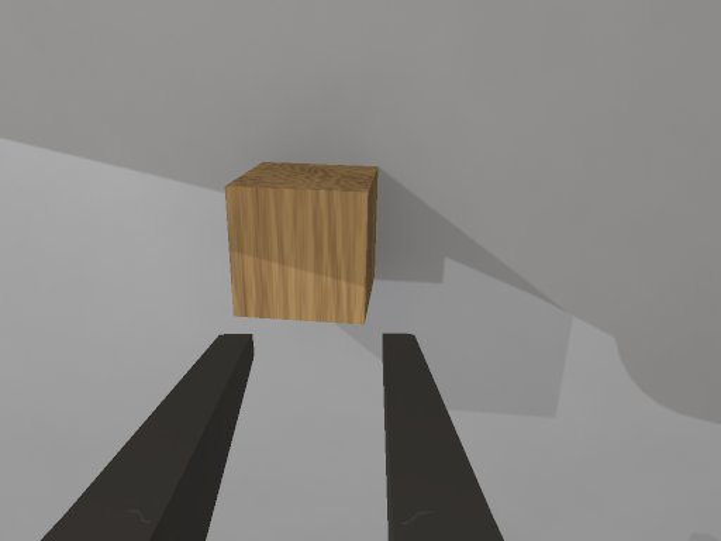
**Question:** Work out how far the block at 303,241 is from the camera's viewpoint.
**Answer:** 137 mm

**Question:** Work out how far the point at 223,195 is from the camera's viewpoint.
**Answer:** 171 mm

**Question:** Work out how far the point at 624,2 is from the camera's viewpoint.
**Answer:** 142 mm

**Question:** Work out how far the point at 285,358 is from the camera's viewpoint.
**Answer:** 190 mm

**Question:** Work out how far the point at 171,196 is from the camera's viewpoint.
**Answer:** 173 mm

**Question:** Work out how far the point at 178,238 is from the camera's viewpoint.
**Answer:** 178 mm

